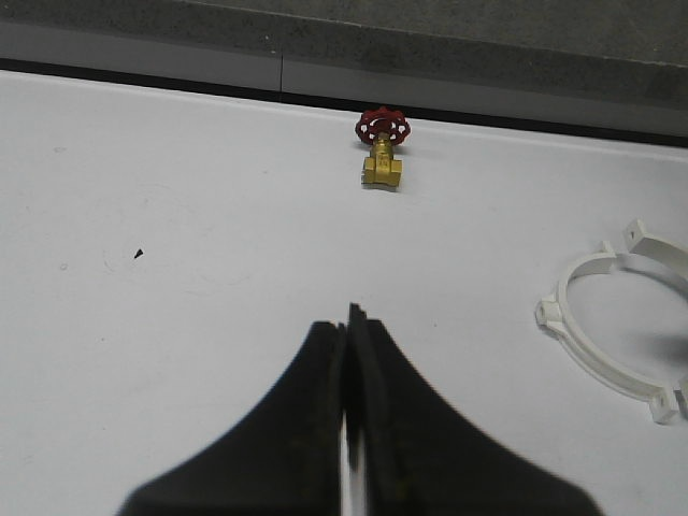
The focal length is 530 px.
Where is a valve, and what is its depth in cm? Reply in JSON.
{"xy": [383, 128], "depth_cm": 50.4}
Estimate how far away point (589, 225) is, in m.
0.481
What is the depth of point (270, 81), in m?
0.559
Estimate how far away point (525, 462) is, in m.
0.067
